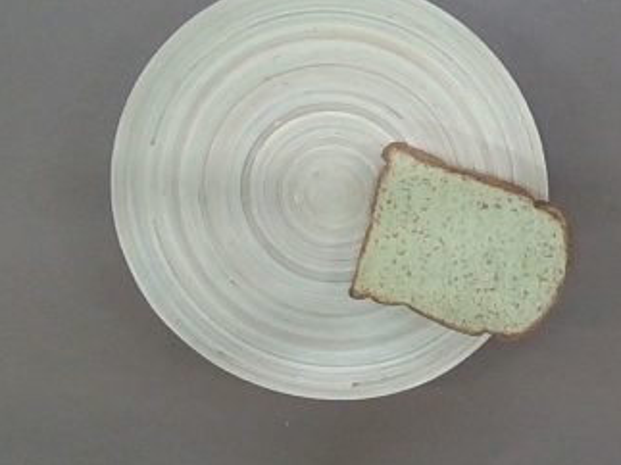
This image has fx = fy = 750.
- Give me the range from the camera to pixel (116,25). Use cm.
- Approx. 53.4 centimetres.
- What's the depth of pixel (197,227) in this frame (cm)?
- Approx. 55.0 centimetres.
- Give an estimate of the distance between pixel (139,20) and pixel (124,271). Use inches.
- Approx. 7.3 inches.
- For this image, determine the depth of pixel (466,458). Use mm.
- Approx. 610 millimetres.
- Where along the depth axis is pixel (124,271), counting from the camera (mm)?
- Approx. 589 millimetres.
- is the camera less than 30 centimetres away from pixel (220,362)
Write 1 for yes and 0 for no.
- 0
